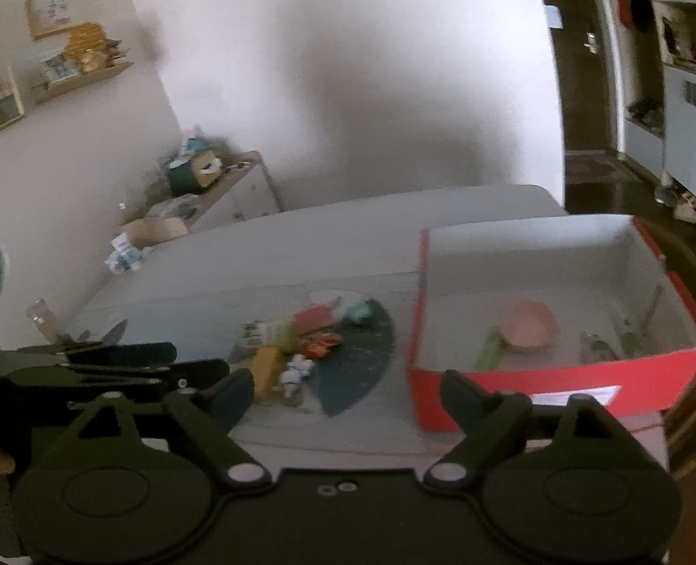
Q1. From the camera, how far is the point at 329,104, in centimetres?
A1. 110.5 cm

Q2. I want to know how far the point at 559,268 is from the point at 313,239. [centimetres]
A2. 41.3 cm

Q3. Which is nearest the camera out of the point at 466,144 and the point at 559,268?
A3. The point at 559,268

